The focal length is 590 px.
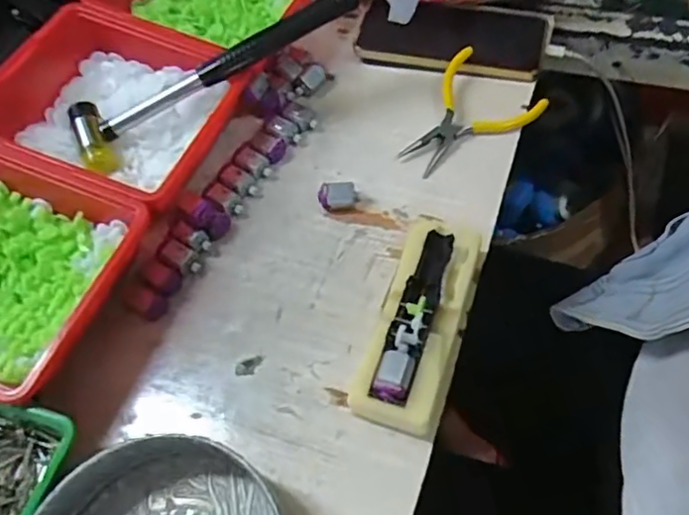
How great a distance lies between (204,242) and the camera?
433 millimetres

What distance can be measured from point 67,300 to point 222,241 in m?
0.11

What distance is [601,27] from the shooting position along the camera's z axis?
54.4 centimetres

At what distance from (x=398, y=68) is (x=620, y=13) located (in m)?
0.23

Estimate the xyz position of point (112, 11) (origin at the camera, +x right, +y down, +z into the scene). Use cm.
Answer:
(-18.8, -20.0, 48.5)

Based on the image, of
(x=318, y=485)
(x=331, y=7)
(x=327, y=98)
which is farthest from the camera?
(x=327, y=98)

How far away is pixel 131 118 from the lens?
46.1 cm

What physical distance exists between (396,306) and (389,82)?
234 millimetres

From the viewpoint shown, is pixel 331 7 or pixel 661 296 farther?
pixel 331 7

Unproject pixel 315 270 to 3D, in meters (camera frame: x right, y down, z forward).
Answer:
(-0.020, 0.009, 0.421)

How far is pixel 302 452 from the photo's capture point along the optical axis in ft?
1.17

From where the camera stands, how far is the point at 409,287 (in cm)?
37.4

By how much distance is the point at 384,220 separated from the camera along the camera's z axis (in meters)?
0.44

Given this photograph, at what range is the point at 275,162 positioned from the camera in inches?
18.63

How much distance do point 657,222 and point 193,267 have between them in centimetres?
86.2

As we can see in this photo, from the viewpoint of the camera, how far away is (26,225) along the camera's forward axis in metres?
0.43

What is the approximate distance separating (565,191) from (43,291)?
0.71 meters

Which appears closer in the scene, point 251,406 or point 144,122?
point 251,406

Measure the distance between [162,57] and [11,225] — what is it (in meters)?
0.18

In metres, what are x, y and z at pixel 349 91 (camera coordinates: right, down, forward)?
(0.005, -0.144, 0.513)

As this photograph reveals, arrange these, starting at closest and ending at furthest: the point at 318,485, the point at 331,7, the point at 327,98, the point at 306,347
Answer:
the point at 318,485
the point at 306,347
the point at 331,7
the point at 327,98

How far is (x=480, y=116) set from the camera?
47.5cm

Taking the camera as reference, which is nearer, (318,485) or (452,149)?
(318,485)
